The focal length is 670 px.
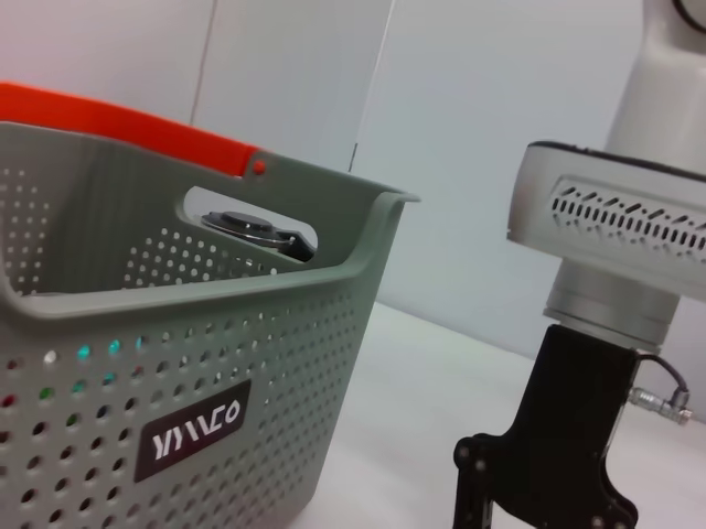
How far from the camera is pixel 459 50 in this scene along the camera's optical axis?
89.6 centimetres

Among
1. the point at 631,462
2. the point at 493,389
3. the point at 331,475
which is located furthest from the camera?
the point at 493,389

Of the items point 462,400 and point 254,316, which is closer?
point 254,316

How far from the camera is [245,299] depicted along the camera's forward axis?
24.1 centimetres

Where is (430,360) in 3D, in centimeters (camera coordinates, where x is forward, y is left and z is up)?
(75.3, -9.4, -10.3)

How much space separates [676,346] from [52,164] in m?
0.709

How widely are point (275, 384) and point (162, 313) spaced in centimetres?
9.1

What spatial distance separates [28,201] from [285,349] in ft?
0.827

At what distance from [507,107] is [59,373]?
2.595 feet

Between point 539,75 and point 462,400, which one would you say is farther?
point 539,75

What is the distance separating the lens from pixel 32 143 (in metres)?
0.430

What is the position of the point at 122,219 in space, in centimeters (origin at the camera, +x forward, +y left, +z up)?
(47.5, 15.7, 3.5)

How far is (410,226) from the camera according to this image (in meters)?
0.945

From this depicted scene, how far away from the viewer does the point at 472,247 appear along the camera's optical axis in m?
0.909

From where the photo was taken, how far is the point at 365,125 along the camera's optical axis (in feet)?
3.155

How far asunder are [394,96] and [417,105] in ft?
0.120

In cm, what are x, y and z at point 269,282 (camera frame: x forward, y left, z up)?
(24.1, 2.8, -0.5)

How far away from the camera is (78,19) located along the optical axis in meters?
0.500

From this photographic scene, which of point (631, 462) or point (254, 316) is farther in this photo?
point (631, 462)

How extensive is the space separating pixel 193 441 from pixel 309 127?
2.207 ft

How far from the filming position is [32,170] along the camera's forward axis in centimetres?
43.5

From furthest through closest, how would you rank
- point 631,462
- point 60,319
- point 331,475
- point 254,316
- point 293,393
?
point 631,462 > point 331,475 > point 293,393 > point 254,316 > point 60,319

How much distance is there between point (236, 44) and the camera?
0.687 metres
